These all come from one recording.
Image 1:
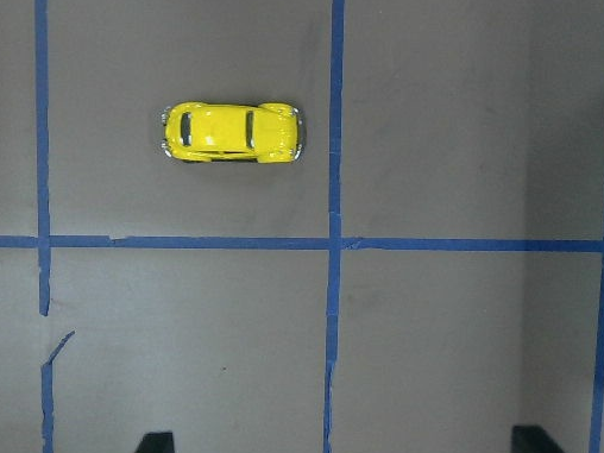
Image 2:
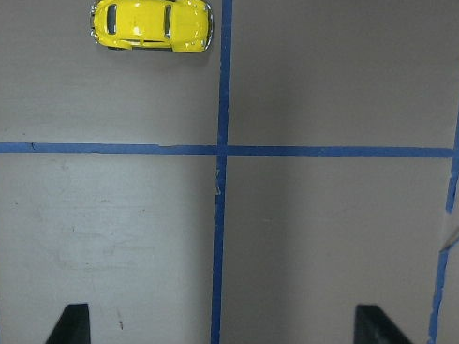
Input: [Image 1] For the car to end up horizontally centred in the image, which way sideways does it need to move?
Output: right
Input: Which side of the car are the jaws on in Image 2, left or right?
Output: right
